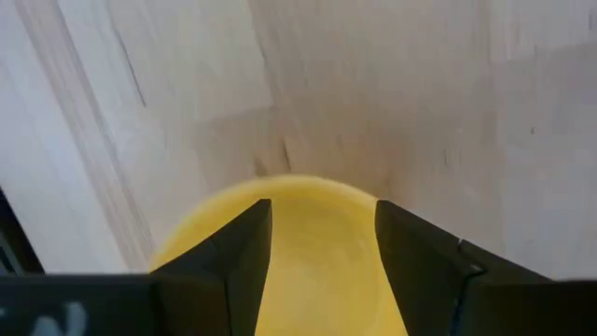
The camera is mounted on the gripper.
Operator: The yellow bowl at pixel (332, 218) is how far from the camera in m? Number only.
Robot: 0.155
Operator: For the yellow bowl at pixel (332, 218), what's the left/right correction for the gripper in m? Number only. Use signs: + is right.
Robot: 0.007
